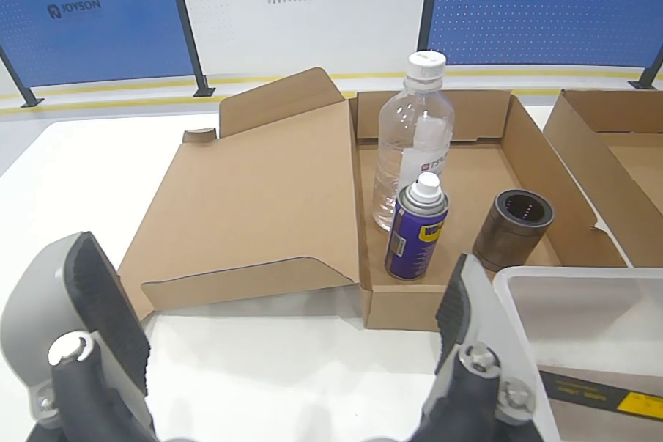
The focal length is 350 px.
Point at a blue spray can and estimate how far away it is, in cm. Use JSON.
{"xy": [421, 207], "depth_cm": 28.8}
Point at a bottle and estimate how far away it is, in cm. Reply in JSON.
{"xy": [415, 124], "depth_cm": 30.0}
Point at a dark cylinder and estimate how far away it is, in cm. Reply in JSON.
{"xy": [519, 218], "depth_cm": 33.2}
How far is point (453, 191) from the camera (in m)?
0.43
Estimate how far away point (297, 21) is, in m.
2.17
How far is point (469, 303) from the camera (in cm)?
9.8
